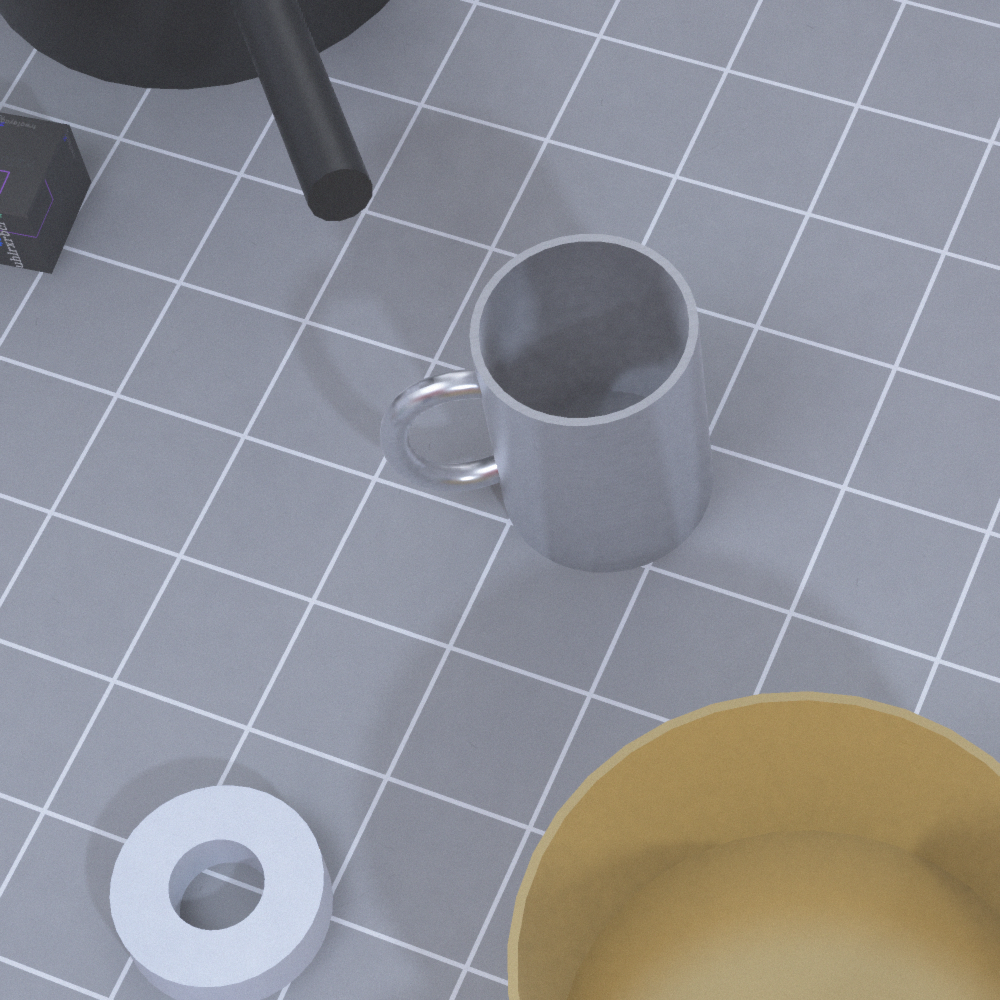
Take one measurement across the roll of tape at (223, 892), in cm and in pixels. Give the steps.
Real span ≈ 7.3 cm
Edges: (110, 892), (332, 892)
Apparent span = 332 − 110 = 222 px
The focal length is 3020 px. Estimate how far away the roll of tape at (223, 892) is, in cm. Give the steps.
Distance = focal length × real span ÷ apparent span = 3020 × 7.3 ÷ 222 = 99.3 cm
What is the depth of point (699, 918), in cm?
98.0
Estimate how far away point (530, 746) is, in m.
1.022
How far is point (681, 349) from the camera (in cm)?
102.9
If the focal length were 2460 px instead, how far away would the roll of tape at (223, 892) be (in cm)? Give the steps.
Distance = focal length × real span ÷ apparent span = 2460 × 7.3 ÷ 222 = 80.9 cm
